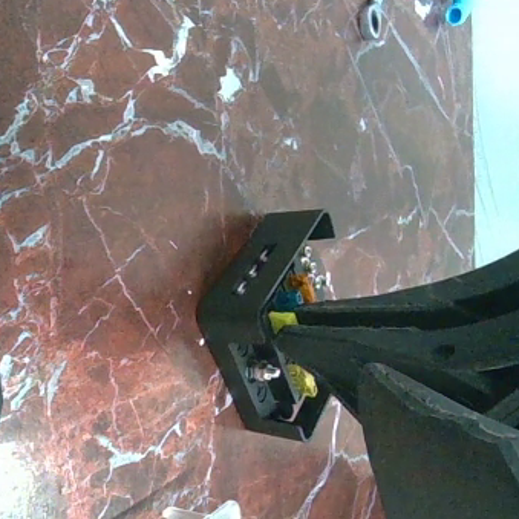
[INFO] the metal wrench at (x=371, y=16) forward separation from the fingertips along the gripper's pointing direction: 33 centimetres
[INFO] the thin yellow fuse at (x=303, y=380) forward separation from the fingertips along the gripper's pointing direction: 7 centimetres
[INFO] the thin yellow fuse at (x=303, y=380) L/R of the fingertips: Right
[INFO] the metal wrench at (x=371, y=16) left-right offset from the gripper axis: Right 14 centimetres
